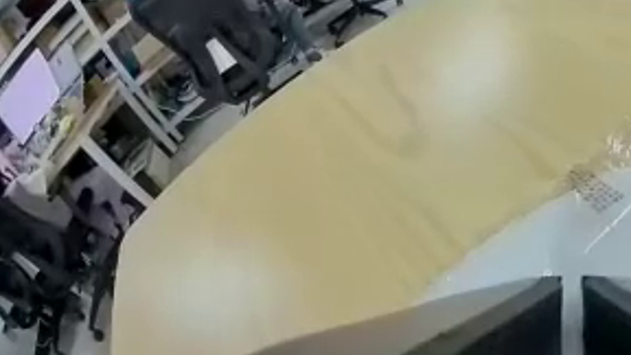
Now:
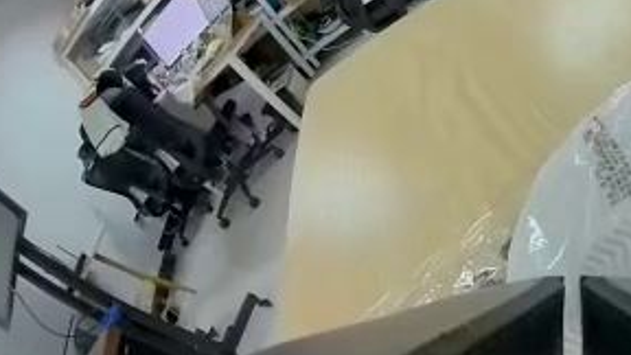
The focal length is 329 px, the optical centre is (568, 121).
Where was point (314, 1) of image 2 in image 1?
[173, 64]
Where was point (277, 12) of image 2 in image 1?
[134, 77]
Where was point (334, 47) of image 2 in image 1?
[196, 116]
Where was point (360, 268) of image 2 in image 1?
out of view
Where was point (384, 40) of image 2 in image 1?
[189, 184]
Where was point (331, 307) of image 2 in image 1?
out of view
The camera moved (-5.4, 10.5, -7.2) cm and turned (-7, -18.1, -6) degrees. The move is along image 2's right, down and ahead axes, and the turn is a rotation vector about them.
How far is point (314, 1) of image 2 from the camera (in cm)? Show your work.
In image 1: (173, 64)
Lens distortion: too large to triangulate
Depth ≈ 269.0 cm
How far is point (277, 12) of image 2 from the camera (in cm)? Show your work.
In image 1: (134, 77)
Lens distortion: too large to triangulate
Depth ≈ 216.6 cm
